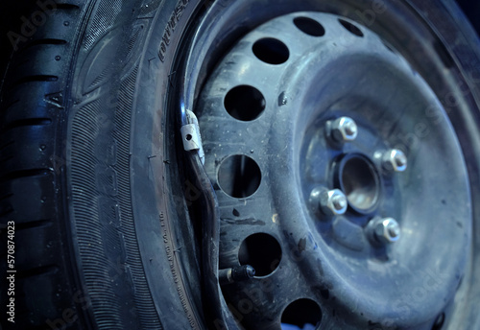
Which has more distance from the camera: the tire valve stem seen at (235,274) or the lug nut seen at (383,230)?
the lug nut
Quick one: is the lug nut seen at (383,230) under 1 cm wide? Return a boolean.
false
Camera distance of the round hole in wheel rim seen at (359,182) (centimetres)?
69.5 cm
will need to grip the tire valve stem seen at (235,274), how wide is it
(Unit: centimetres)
1.1 cm
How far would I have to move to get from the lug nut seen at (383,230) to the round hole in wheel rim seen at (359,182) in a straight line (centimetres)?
6.0 cm
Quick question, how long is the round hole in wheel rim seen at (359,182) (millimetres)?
57 mm
